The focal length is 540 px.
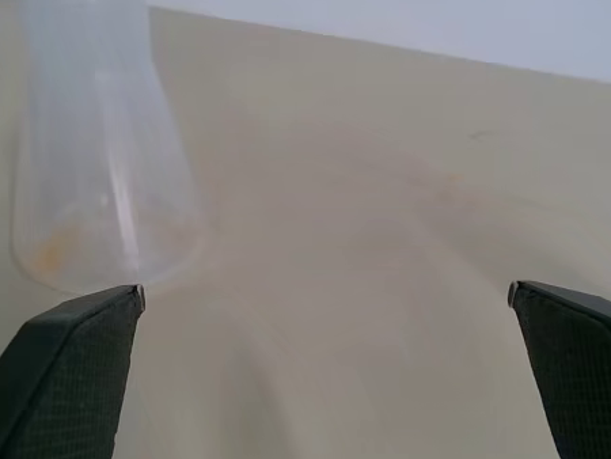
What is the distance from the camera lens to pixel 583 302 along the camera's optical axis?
0.081 metres

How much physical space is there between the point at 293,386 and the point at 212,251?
0.095 metres

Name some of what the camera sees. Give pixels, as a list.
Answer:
- bottle [101, 122]

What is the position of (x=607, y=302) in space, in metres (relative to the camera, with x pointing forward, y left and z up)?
(0.080, -0.046, -0.011)

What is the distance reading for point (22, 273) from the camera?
0.805ft

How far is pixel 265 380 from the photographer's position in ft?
0.666

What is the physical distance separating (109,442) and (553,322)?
0.243 feet

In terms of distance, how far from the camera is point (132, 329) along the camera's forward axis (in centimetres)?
9.9

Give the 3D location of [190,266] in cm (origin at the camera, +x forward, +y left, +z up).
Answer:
(25.9, 5.6, -1.8)

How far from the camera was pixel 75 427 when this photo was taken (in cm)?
7.0

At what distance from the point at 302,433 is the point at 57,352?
0.431 feet

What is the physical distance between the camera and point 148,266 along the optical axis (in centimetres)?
25.5

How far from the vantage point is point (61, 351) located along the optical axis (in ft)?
0.223

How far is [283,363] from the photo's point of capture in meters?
0.211

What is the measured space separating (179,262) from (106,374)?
180mm
